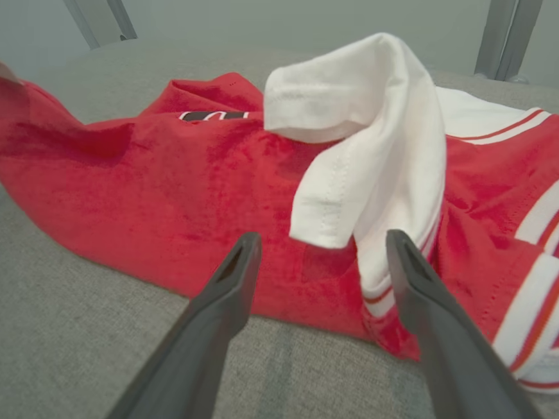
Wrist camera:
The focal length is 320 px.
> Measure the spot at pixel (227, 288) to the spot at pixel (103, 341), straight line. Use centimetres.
10.7 centimetres
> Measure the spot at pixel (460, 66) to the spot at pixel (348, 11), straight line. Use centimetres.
20.5 centimetres
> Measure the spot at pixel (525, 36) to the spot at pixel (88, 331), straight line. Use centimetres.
61.6 centimetres
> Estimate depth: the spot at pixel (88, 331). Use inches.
6.2 inches
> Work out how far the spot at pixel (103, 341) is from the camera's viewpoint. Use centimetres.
15.2 centimetres
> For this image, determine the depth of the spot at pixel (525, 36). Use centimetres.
42.5 centimetres
